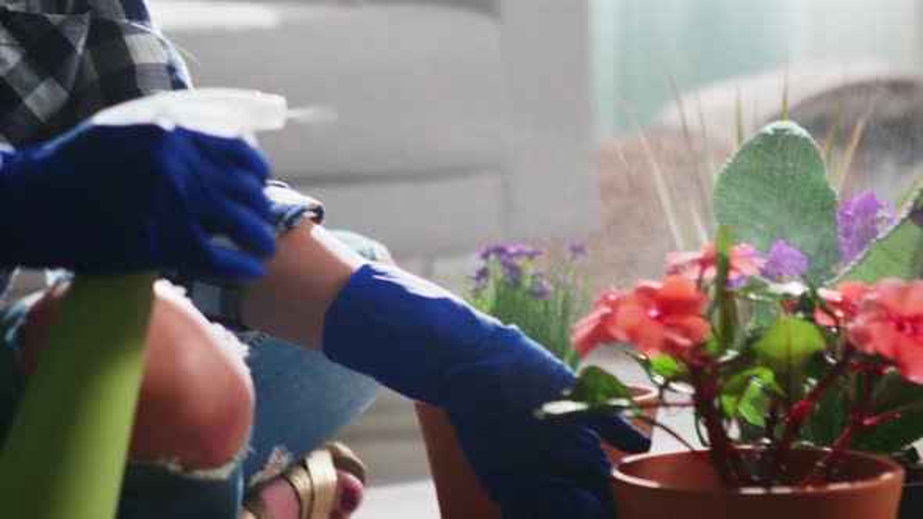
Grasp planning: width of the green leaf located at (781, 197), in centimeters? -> 7
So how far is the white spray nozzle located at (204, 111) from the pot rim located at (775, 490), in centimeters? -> 36
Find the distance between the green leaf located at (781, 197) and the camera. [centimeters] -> 144
